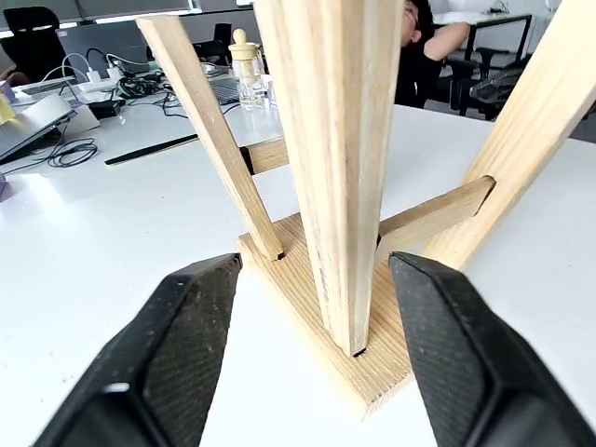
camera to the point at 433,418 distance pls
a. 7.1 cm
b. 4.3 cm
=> a.
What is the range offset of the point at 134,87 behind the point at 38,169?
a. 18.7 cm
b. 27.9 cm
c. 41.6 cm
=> c.
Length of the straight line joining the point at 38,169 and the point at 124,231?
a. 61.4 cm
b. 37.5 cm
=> b.
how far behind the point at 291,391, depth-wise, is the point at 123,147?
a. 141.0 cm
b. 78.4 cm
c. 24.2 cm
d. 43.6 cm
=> d.
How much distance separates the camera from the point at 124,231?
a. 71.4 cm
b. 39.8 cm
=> b.
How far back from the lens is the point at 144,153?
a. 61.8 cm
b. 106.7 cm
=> a.
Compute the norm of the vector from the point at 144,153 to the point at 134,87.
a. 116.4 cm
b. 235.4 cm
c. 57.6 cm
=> c.
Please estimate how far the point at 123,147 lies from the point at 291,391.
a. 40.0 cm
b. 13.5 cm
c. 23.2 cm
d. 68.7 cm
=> d.
